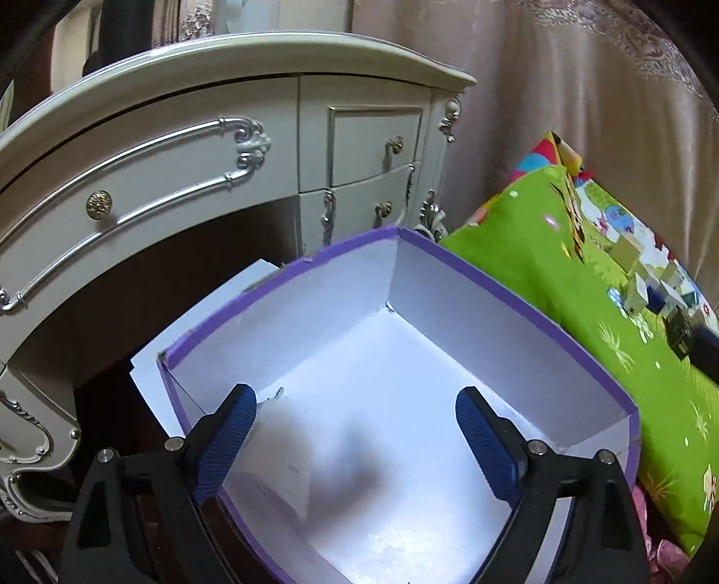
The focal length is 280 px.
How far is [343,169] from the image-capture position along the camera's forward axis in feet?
1.060

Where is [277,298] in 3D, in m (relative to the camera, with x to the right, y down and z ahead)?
(-0.060, -0.009, 0.212)

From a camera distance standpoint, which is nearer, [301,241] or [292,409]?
[292,409]

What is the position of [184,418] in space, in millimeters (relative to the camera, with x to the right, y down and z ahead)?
(-98, 63, 130)

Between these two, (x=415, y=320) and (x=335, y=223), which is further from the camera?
(x=335, y=223)

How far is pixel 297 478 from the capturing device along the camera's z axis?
0.204 m

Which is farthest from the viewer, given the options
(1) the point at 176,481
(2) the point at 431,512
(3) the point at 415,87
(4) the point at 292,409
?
(3) the point at 415,87

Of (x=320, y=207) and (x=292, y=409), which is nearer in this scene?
(x=292, y=409)

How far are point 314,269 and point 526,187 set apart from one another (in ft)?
0.848

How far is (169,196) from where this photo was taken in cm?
21.5

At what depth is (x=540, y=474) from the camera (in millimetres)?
57

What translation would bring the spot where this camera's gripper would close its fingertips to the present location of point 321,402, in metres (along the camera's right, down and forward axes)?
(-0.032, 0.053, 0.123)

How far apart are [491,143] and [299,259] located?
0.641 m

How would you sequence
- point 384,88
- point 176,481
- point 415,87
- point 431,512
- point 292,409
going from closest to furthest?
point 176,481, point 431,512, point 292,409, point 384,88, point 415,87

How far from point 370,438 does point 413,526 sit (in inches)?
3.70

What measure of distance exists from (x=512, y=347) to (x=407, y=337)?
0.397 feet

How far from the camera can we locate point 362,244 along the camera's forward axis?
24.8 cm

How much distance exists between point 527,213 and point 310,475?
32.6 centimetres

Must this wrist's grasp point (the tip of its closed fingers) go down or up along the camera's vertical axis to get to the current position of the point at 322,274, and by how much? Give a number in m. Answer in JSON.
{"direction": "up", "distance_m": 0.065}

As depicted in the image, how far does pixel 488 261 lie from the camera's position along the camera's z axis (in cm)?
23.2

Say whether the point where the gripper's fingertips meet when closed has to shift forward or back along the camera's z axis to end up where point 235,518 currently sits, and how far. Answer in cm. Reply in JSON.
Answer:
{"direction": "back", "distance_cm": 3.7}

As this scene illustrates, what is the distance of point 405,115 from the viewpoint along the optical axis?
1.102ft

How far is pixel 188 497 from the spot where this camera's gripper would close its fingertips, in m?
0.093

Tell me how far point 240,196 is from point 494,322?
0.292 m

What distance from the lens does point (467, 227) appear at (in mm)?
265

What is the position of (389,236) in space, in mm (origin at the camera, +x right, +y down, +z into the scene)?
(34, -70, 260)

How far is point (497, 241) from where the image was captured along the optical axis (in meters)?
0.234
